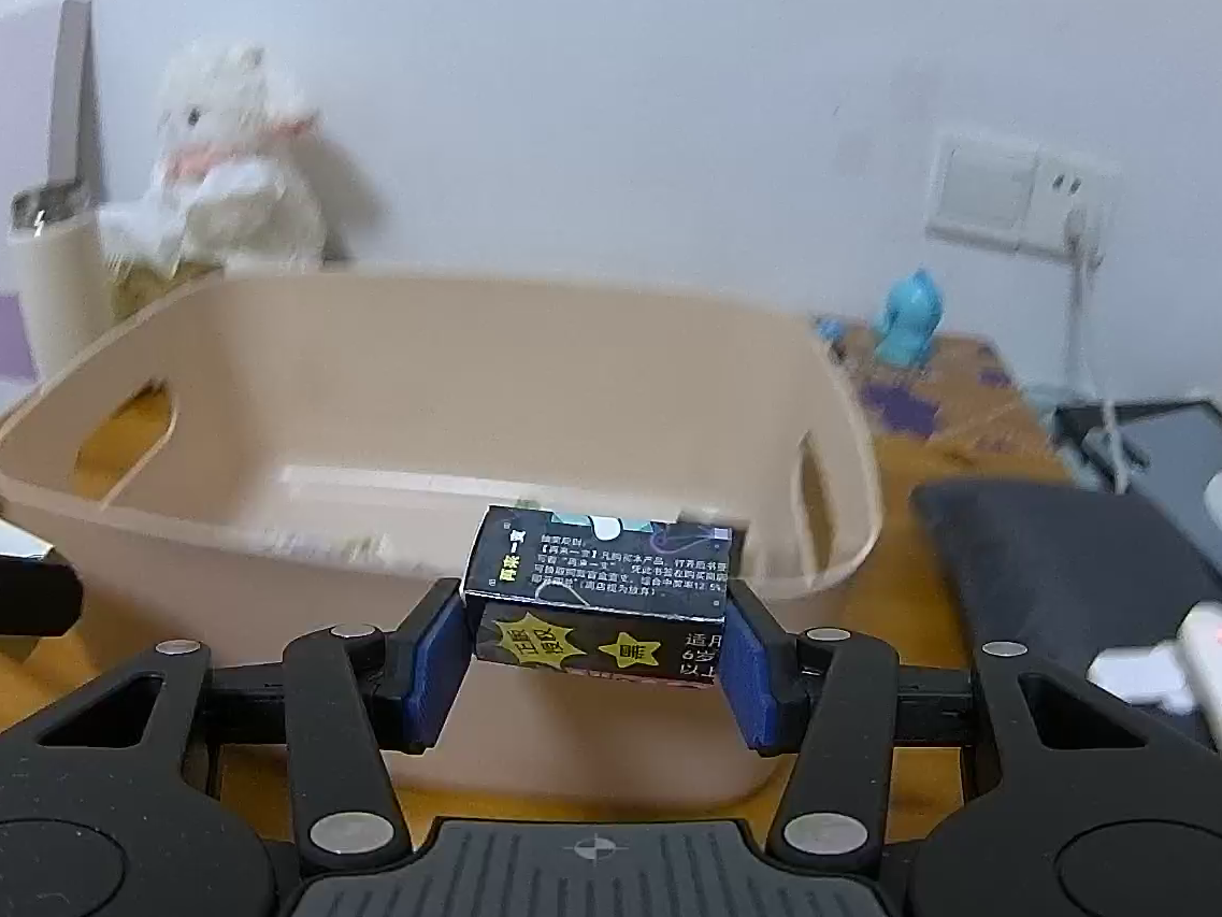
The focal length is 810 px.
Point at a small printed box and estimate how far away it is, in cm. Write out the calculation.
Pixel: (577, 592)
Edges: (464, 582), (725, 605)
Apparent span = √((725 − 464)² + (605 − 582)²) = 262 px
Real span ≈ 4.4 cm
Depth = focal length × real span / apparent span = 810 × 4.4 / 262 = 13.6 cm
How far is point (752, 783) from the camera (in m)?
0.245
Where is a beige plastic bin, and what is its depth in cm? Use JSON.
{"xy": [344, 409], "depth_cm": 40.2}
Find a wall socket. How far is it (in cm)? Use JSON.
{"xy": [1007, 195], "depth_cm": 58.1}
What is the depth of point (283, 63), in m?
0.617
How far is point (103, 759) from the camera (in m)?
0.060
